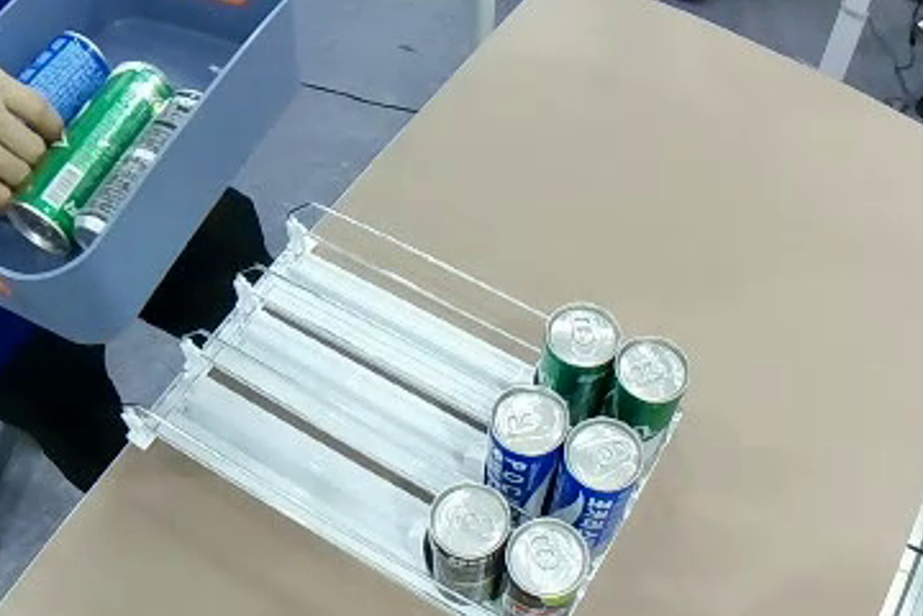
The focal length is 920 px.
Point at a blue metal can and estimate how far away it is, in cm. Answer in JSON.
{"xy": [529, 417], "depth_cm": 59.0}
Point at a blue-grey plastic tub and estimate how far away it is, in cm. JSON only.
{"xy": [211, 14], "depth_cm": 64.6}
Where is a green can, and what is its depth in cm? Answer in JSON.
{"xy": [137, 96], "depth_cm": 56.0}
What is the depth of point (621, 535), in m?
0.699
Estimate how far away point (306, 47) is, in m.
2.287
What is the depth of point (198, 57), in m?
0.657
